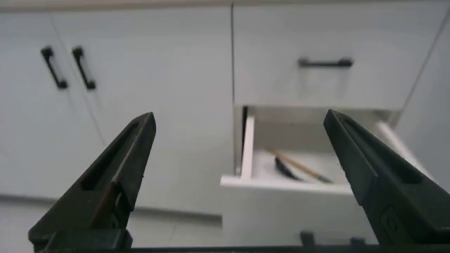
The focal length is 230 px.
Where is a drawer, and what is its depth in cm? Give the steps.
Pixel: (378, 34)
Edge pixels: (234, 58), (426, 55)
Size in the image = √((426 - 234)² + (58 - 55)²) = 192 px
True size ≈ 38.2 cm
Distance from the camera = focal length × true size / size in the image = 230 × 38.2 / 192 = 45.8 cm
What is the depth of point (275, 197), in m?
0.362
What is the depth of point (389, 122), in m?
0.546
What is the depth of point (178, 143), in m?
0.656
